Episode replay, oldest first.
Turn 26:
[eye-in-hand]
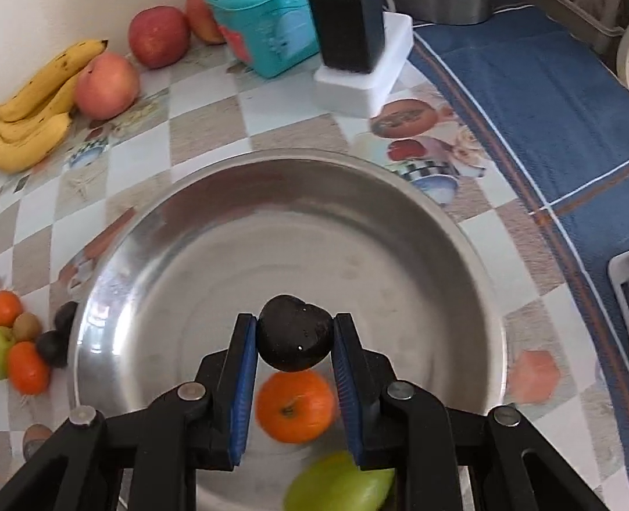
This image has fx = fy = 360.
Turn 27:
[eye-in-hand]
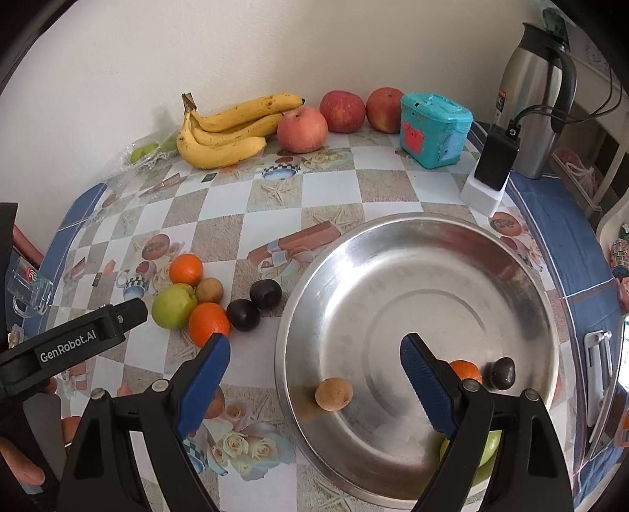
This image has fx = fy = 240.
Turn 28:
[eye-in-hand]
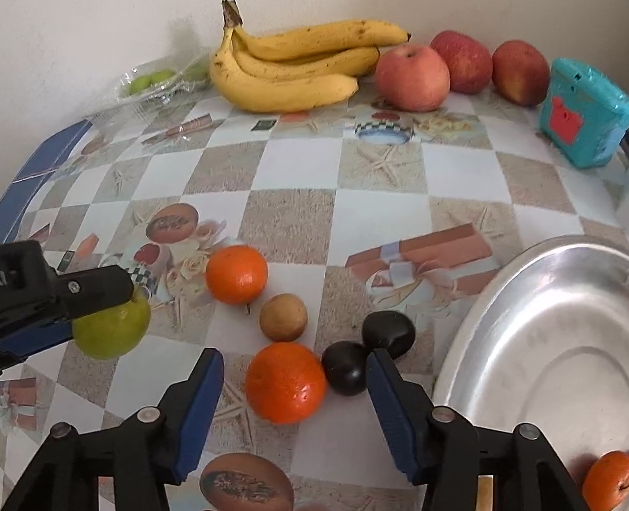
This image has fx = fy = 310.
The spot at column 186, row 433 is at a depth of 6.8 centimetres.
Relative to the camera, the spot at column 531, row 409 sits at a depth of 12.2 centimetres.
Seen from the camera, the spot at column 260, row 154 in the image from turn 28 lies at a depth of 25.3 centimetres.
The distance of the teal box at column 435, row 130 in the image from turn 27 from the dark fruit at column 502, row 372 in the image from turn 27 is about 25.6 centimetres.
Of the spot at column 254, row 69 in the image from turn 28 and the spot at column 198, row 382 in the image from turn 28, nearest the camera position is the spot at column 198, row 382 in the image from turn 28.
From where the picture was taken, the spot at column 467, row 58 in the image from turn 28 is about 24.1 centimetres away.
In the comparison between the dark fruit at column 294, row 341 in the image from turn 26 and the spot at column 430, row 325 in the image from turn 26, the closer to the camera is the dark fruit at column 294, row 341 in the image from turn 26.
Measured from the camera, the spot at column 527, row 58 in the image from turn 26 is 24.7 centimetres away.
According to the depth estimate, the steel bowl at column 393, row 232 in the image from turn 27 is 19.8 centimetres from the camera.
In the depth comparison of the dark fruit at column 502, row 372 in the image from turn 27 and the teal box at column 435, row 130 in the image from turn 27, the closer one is the dark fruit.
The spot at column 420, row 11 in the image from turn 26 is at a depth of 28.5 centimetres.
